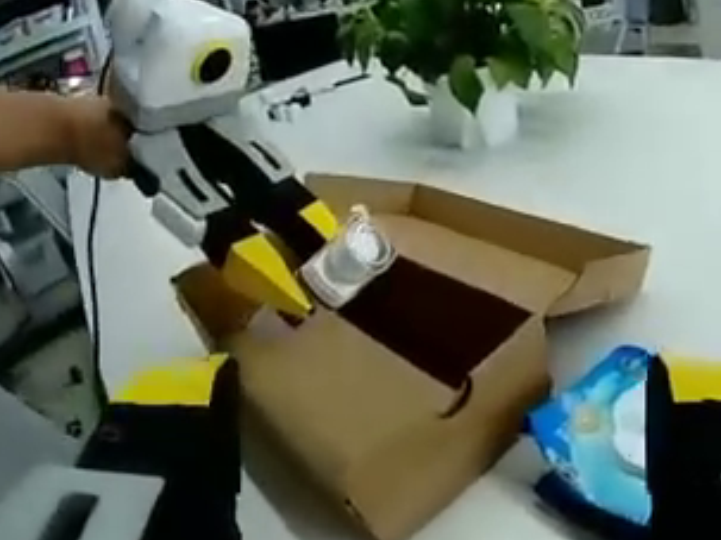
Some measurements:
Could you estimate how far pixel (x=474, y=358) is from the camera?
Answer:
13.9 in.
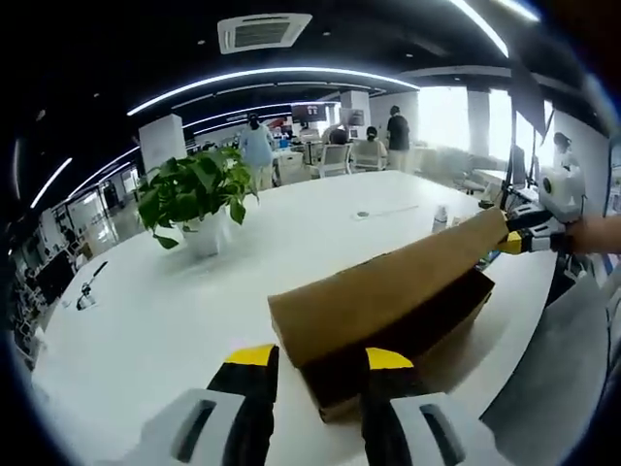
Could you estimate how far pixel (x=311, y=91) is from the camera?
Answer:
179.9 in.
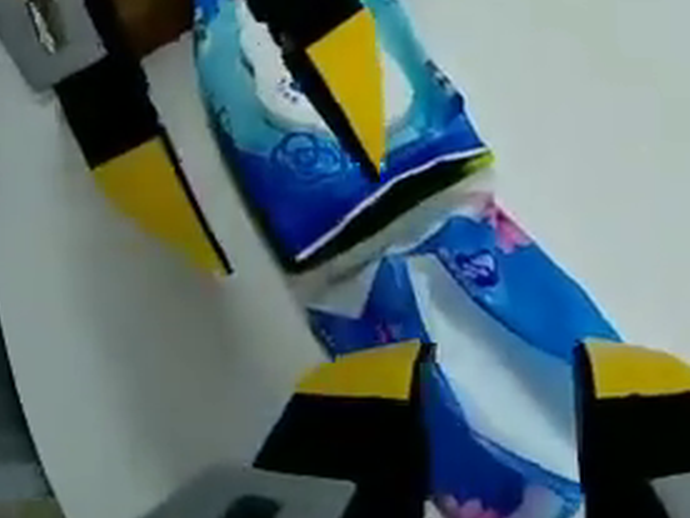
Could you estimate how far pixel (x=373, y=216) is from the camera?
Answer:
10.2 in.
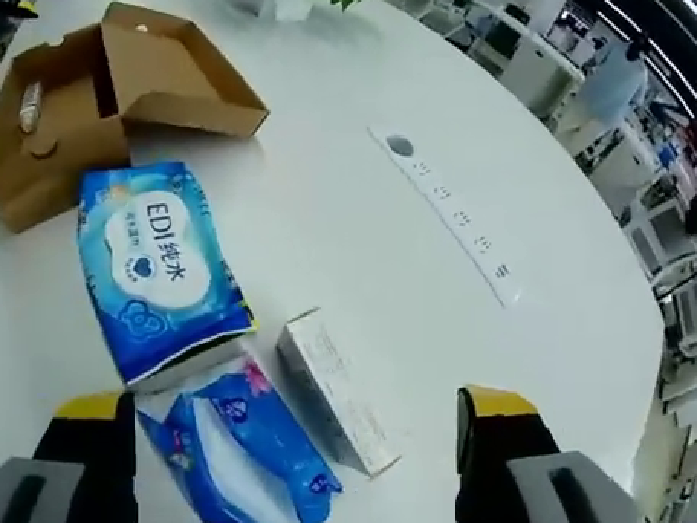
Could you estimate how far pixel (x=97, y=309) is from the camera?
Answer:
6.8 in.
